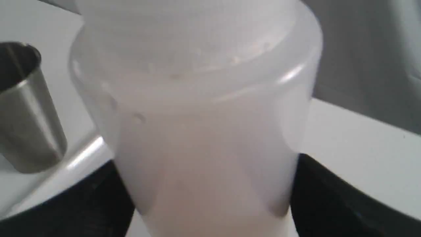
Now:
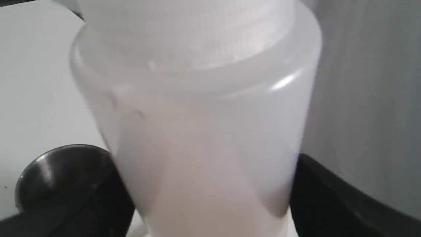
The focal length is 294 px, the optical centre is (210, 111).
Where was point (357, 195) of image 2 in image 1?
on the gripper
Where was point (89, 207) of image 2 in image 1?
on the gripper
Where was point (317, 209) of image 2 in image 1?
on the gripper
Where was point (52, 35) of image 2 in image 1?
out of view
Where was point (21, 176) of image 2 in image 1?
out of view
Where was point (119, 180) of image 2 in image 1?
on the gripper
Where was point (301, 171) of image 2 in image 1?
on the gripper
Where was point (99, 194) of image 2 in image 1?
on the gripper
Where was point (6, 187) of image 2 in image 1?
out of view
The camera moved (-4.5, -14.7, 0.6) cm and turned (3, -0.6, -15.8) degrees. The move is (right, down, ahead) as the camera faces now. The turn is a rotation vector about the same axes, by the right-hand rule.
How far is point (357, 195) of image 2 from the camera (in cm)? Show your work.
In image 1: it moves with the camera, so can't triangulate
Depth by eye ≈ 8.4 cm
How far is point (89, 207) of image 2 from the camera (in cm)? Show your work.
In image 1: it moves with the camera, so can't triangulate
Depth by eye ≈ 7.8 cm
